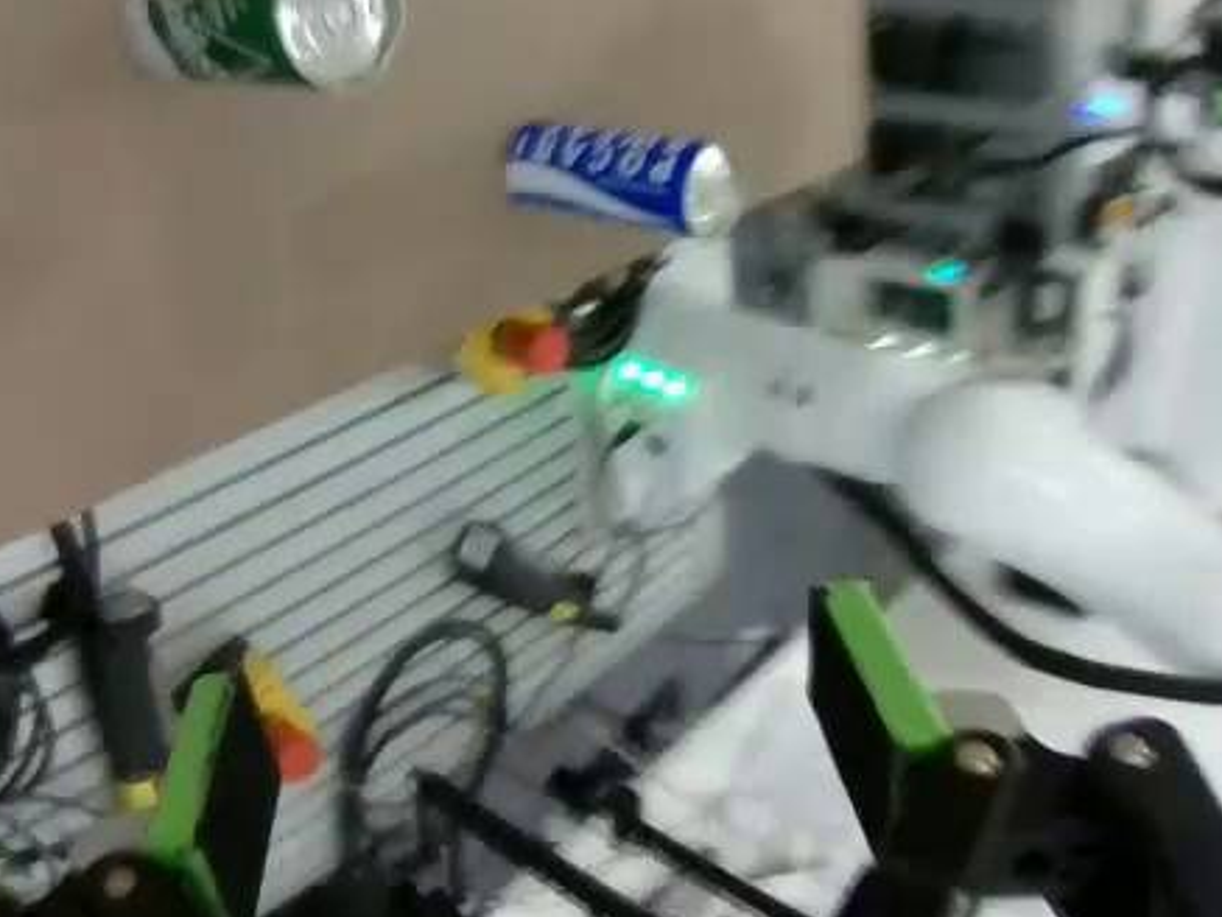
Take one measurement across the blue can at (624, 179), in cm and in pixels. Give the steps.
True size ~ 4.9 cm
Endpoints: (619, 223), (631, 131)
Size in the image = sqrt((631 - 619)**2 + (223 - 131)**2) = 93 px
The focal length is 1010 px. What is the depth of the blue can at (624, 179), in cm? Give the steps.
Depth = focal length * true size / size in the image = 1010 * 4.9 / 93 = 53.2 cm
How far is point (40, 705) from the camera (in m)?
0.563
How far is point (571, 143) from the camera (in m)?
0.550
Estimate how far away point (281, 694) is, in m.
0.664
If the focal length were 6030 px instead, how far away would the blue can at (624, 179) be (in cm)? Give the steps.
Depth = focal length * true size / size in the image = 6030 * 4.9 / 93 = 317.7 cm
